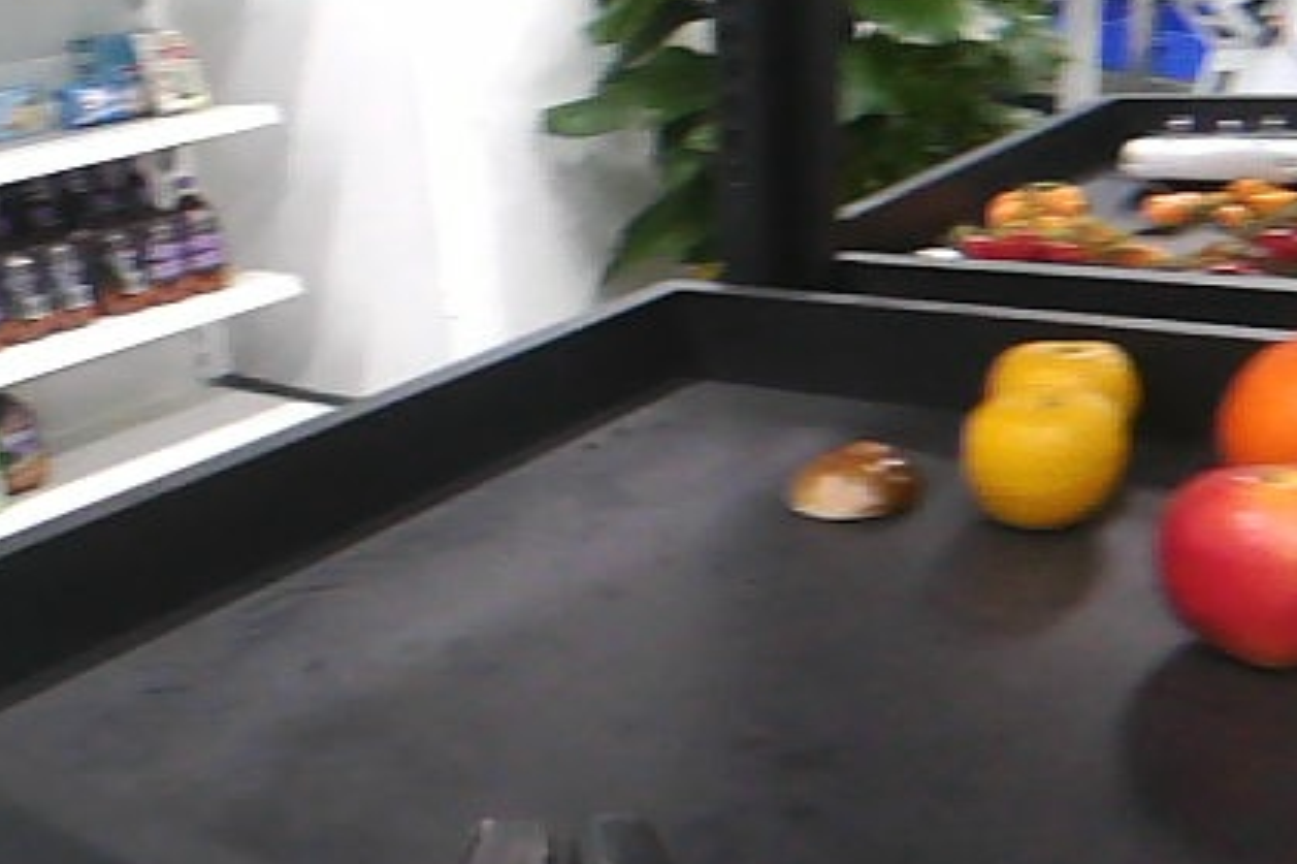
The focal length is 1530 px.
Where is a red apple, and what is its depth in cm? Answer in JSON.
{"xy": [1283, 562], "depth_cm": 64.4}
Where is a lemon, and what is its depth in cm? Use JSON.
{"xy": [1041, 447], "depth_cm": 81.6}
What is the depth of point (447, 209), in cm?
270.0
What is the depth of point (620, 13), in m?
2.661
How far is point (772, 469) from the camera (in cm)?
97.1
